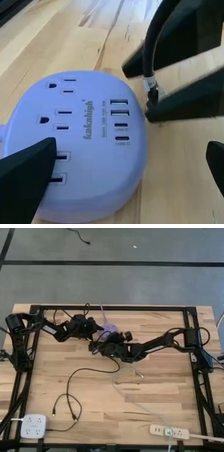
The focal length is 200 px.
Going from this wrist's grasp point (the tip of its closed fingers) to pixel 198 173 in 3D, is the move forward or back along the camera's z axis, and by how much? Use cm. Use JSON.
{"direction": "forward", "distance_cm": 2.7}

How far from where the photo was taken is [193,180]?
0.436ft

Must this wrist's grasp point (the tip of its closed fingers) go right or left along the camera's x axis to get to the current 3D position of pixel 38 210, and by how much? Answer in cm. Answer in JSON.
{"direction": "left", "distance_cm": 4.7}

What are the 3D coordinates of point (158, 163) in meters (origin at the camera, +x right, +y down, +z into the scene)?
(0.033, 0.036, 0.141)

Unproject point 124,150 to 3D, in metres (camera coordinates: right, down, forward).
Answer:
(0.007, 0.022, 0.113)

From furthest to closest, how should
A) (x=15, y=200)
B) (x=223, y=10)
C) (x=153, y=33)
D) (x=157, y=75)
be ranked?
(x=157, y=75) > (x=223, y=10) > (x=153, y=33) > (x=15, y=200)

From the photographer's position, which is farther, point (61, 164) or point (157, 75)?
point (157, 75)

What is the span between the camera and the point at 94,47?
240mm

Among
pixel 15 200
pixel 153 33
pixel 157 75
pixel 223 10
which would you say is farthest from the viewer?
pixel 157 75

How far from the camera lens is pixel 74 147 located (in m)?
0.11

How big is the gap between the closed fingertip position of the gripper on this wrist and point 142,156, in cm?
0.9

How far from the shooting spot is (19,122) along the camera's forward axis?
0.403ft

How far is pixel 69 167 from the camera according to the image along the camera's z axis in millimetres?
105

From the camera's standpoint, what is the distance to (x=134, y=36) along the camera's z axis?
0.26 m

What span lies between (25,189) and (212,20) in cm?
13.9

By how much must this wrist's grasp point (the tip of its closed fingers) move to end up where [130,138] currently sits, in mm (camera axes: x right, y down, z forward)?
(0, -4, 9)

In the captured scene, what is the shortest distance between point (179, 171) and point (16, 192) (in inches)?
4.12

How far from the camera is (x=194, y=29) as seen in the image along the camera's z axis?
0.12 m

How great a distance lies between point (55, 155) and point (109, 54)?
15.5 centimetres

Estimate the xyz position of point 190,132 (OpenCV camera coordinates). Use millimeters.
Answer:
(63, 16, 161)

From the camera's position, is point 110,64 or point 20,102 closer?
point 20,102

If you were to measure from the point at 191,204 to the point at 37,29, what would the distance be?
0.26 metres

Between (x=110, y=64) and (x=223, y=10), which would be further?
(x=110, y=64)

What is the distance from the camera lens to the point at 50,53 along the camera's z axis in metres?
0.23

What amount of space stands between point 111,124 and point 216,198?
8.2cm

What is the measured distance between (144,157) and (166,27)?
0.255 ft

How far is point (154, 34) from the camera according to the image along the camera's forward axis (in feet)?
0.30
